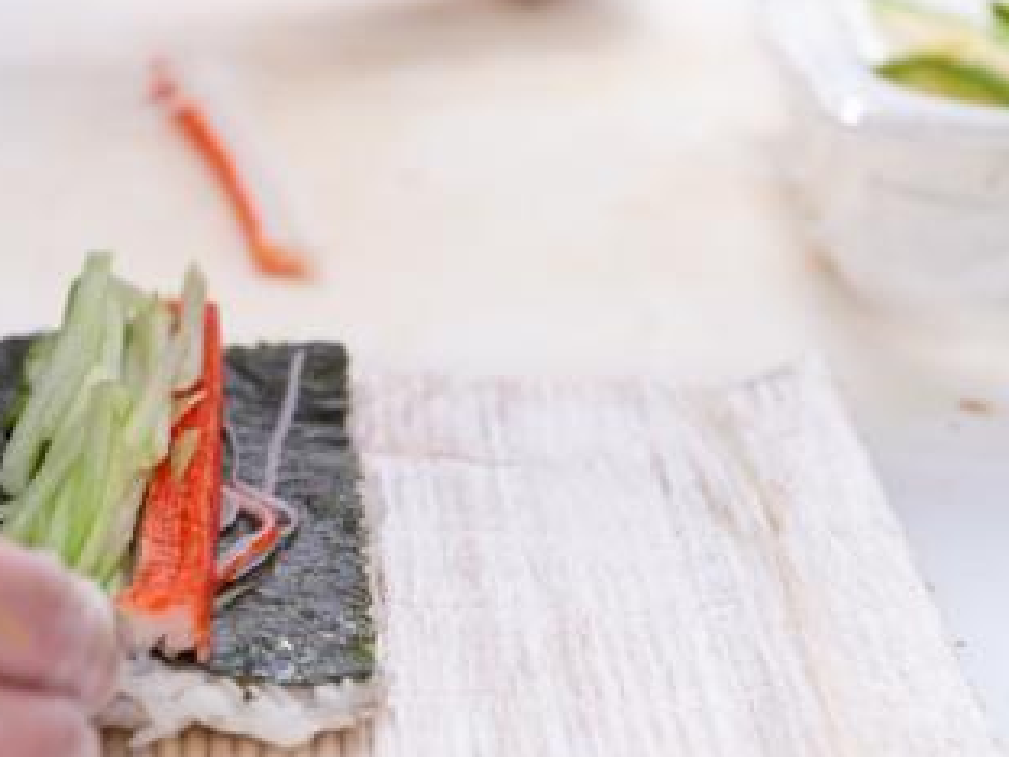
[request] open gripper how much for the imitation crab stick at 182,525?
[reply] Somewhere near 1.6 cm.
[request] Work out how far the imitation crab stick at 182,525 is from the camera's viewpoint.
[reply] Estimated at 84.7 cm.
